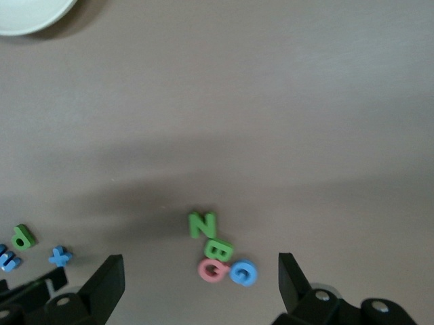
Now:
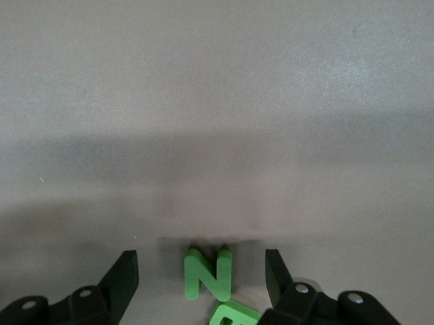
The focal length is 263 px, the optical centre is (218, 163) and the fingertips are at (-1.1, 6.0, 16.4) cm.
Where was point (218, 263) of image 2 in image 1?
[207, 217]
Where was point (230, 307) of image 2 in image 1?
[216, 241]
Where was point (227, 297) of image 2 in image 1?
[214, 236]
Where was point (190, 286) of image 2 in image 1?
[193, 231]
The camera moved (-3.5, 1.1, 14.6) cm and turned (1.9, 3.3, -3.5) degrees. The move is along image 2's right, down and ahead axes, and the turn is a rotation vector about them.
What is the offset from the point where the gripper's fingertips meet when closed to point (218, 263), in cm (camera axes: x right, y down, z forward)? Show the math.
Same point in image 1: (207, 217)
Lens distortion: small
With the camera's turn undone = (207, 217) rotated by (-1.9, -3.3, 3.5) degrees = (188, 225)
Shift in y = 225 - 263 = -38 px
Pixels from centre = 225 - 163 = 62 px
Depth = (focal length · move down - pixels from centre · move ahead) / shift = (263 · 1.1 - 62 · 14.6) / (-38) = (289.3 - 905.2) / (-38) = -615.9 / (-38) = 16.2 cm
Right of the camera = (x - centre x) · depth / focal length = (218 - 218) · 16.2 / 263 = 0.0 cm
Down from the camera = (y - centre y) · depth / focal length = (263 - 163) · 16.2 / 263 = 6.2 cm
Offset = (right, down, depth) - fingertips = (0.0, 6.2, 16.2) - (-1.1, 6.0, 16.4) = (1.1, 0.2, -0.2) cm
Would the fingertips close on that exact spot? yes
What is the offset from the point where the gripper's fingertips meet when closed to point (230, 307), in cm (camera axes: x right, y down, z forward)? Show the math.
Same point in image 1: (216, 241)
Lens distortion: small
With the camera's turn undone = (216, 241) rotated by (-1.9, -3.3, 3.5) degrees = (196, 250)
Shift in y = 250 - 307 = -57 px
Pixels from centre = 250 - 163 = 87 px
Depth = (focal length · move down - pixels from centre · move ahead) / shift = (263 · 1.1 - 87 · 14.6) / (-57) = (289.3 - 1270.2) / (-57) = -980.9 / (-57) = 17.2 cm
Right of the camera = (x - centre x) · depth / focal length = (230 - 218) · 17.2 / 263 = 0.8 cm
Down from the camera = (y - centre y) · depth / focal length = (307 - 163) · 17.2 / 263 = 9.4 cm
Offset = (right, down, depth) - fingertips = (0.8, 9.4, 17.2) - (-1.1, 6.0, 16.4) = (1.9, 3.4, 0.8) cm
Would the fingertips close on that exact spot? no
